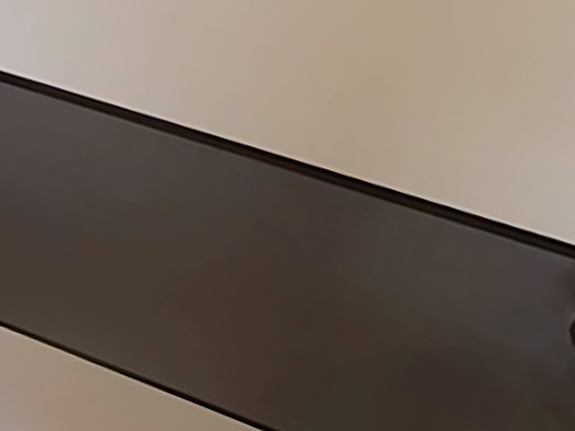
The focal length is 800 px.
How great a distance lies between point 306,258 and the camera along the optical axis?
77.9 cm

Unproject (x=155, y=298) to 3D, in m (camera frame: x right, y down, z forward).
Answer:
(-0.126, 0.079, 0.738)

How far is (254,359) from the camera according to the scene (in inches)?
30.74

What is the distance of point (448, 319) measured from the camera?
0.791 metres

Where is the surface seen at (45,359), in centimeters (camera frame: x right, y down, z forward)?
(-33.2, 19.6, 104.3)

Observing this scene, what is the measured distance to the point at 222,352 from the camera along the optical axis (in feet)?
2.531

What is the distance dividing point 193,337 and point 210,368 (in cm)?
3.7

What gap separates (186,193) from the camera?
2.380 ft

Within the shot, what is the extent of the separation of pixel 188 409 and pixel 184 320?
397mm

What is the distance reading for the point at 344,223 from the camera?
78.0cm

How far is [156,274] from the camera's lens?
73.1cm

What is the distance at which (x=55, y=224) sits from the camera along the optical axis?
0.662m

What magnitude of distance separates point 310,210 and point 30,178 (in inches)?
10.61

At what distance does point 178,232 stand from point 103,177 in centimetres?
9.3

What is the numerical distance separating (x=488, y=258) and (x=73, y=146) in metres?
0.398

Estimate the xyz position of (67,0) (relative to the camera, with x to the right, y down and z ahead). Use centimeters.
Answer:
(-15.6, -14.9, 55.7)

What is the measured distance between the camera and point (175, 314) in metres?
0.747

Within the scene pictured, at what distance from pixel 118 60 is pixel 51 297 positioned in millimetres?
223
